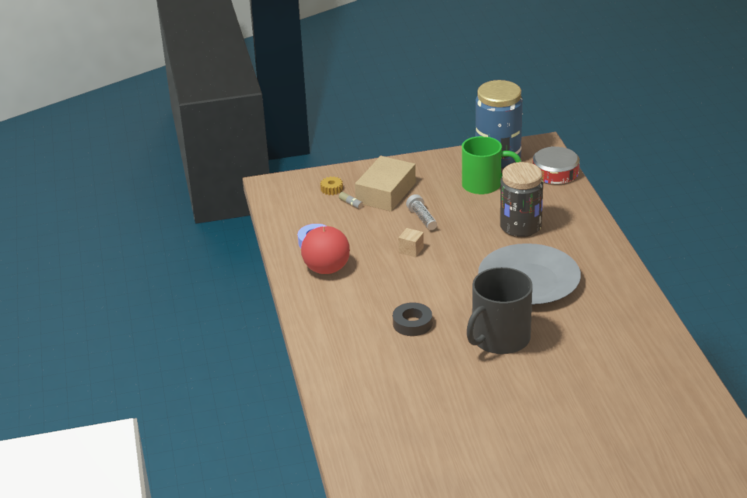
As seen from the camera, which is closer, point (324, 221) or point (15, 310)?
point (324, 221)

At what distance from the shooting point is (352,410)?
79.01 inches

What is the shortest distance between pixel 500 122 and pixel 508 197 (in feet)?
0.71

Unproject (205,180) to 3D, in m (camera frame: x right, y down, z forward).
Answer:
(-0.491, -0.199, 3.976)

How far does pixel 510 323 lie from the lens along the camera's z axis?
2.06 meters

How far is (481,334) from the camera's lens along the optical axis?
82.46 inches

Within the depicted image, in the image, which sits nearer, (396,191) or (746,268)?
(396,191)

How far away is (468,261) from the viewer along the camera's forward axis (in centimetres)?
230.1

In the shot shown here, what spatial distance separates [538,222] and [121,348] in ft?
5.23

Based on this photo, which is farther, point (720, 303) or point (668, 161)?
point (668, 161)

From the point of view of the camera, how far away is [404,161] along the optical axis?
249.2 cm

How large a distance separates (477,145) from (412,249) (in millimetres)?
288

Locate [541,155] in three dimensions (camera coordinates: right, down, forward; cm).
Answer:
(30.8, -17.2, 250.6)

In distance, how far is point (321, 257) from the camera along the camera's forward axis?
2.24 m

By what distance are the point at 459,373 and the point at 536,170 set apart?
43.4 cm

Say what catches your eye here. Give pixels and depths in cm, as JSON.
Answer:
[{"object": "plate", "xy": [540, 266], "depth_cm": 227.6}, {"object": "bolt", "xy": [421, 211], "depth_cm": 239.0}]

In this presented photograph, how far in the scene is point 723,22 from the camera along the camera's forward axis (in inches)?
197.48

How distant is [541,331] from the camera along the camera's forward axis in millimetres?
2142
